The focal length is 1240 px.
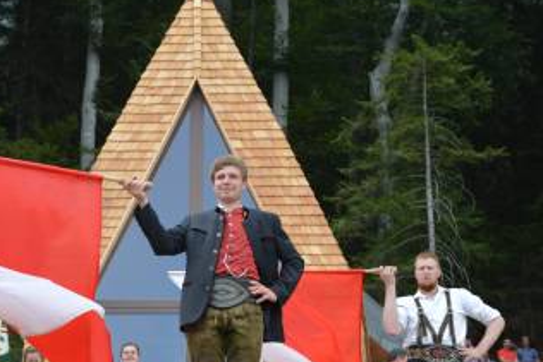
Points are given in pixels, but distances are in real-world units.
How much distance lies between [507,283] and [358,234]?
8.34m

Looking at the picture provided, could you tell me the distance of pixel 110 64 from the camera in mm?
34894

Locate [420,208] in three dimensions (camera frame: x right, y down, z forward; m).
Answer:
(3.06, 0.57, 25.94)

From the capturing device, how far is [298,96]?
34971mm

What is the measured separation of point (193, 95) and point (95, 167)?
156 cm

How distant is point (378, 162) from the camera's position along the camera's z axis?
26857 millimetres

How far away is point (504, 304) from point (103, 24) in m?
13.0

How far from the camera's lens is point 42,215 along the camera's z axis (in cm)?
903

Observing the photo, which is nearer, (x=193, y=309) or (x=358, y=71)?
(x=193, y=309)

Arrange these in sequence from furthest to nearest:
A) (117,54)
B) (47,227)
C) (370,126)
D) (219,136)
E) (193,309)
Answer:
1. (117,54)
2. (370,126)
3. (219,136)
4. (47,227)
5. (193,309)

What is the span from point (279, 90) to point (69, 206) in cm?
2355

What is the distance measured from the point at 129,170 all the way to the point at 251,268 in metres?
8.21

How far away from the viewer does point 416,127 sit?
2604cm

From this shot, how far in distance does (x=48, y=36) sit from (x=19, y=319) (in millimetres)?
28831

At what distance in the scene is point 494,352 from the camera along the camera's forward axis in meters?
27.9

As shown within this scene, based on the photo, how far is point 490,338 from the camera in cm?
849

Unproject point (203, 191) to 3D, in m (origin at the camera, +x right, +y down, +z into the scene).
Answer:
(-0.84, 0.13, 15.35)

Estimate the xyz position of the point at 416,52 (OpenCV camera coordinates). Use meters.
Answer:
(3.13, -2.78, 27.14)

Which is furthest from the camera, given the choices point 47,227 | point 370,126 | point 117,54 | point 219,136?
point 117,54

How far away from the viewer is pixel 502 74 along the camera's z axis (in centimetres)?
3460

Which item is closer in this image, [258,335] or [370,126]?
[258,335]

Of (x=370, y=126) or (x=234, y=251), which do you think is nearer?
(x=234, y=251)

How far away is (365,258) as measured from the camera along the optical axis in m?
26.9
